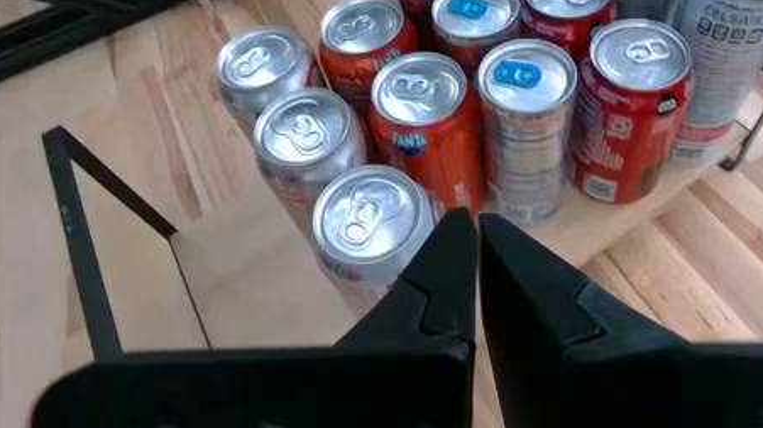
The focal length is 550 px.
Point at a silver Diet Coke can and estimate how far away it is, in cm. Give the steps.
Pixel: (268, 68)
Edges: (223, 100), (305, 43)
Size in the image = √((305 − 223)² + (100 − 43)²) = 100 px
Physical size ≈ 6.1 cm
Depth = focal length × physical size ÷ size in the image = 550 × 6.1 ÷ 100 = 33.5 cm
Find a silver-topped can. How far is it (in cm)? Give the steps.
Pixel: (528, 78)
Edges: (484, 131), (569, 131)
Size in the image = 569 − 484 = 85 px
Physical size ≈ 4.7 cm
Depth = focal length × physical size ÷ size in the image = 550 × 4.7 ÷ 85 = 30.4 cm
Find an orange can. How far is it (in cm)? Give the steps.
Pixel: (427, 105)
Edges: (377, 138), (478, 133)
Size in the image = √((478 − 377)² + (138 − 133)²) = 101 px
Physical size ≈ 5.8 cm
Depth = focal length × physical size ÷ size in the image = 550 × 5.8 ÷ 101 = 31.6 cm
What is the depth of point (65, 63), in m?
0.624
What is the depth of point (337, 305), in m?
0.370
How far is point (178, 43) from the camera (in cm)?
61.9
